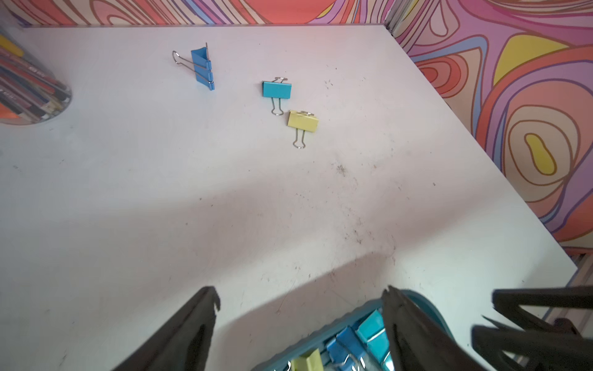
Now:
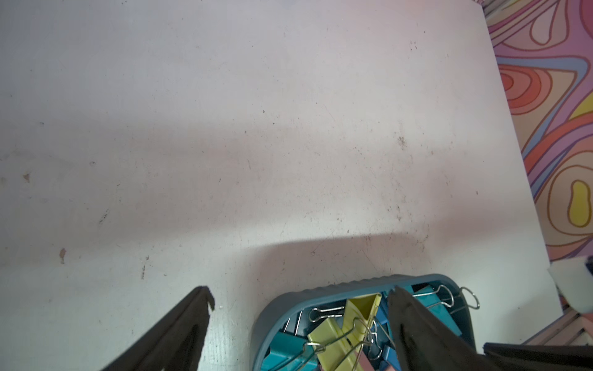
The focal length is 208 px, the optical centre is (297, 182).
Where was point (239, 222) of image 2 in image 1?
hidden
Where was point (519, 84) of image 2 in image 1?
[442, 72]
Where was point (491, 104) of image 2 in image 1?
[420, 99]
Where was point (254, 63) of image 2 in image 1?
[183, 160]
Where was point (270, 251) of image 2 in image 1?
[233, 327]
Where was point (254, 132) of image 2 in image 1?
[195, 220]
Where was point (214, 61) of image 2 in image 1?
[147, 174]
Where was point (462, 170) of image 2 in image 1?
[411, 169]
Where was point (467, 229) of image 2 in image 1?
[435, 223]
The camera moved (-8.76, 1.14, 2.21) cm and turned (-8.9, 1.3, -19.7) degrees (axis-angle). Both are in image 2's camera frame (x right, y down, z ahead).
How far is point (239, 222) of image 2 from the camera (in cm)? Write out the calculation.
In image 1: hidden, so can't triangulate
Depth by eye ≈ 21.5 cm
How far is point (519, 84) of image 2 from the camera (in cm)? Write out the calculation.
In image 1: (442, 72)
Lens distortion: small, but non-square pixels can throw off triangulation
Depth by eye ≈ 53.3 cm
